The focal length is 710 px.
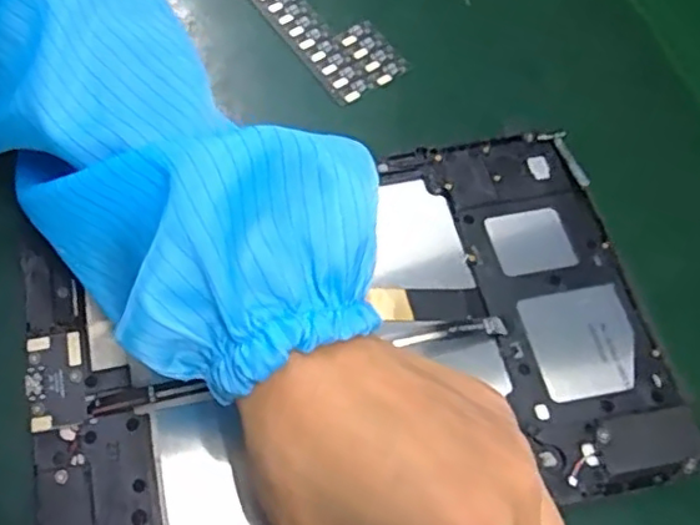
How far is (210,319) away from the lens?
0.683ft

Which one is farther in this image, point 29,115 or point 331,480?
point 29,115

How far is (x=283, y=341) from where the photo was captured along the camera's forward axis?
207mm

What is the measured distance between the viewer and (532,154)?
0.33 meters

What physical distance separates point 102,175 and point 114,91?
0.121 feet

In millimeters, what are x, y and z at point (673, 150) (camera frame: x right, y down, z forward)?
(154, -56, 377)

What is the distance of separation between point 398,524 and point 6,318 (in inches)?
7.79

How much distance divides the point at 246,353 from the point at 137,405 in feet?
0.24

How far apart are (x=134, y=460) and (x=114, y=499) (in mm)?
15

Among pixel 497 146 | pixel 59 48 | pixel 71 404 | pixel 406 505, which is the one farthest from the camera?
pixel 497 146

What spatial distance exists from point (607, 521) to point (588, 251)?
0.10m

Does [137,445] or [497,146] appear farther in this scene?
[497,146]

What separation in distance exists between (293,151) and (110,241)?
0.235 feet

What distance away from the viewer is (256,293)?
21.2 cm

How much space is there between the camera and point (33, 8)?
0.758ft

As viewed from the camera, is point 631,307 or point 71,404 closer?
point 71,404

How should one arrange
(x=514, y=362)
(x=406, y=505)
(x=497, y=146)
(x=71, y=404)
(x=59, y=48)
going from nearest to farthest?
(x=406, y=505)
(x=59, y=48)
(x=71, y=404)
(x=514, y=362)
(x=497, y=146)

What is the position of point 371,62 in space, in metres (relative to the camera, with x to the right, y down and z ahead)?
(0.009, -0.103, 0.369)

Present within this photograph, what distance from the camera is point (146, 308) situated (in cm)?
20.2

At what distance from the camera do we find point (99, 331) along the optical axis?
268mm

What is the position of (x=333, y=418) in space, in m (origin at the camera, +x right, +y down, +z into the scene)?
(-0.006, 0.043, 0.201)

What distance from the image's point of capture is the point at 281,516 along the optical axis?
208 mm

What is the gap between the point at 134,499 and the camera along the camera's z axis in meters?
0.24
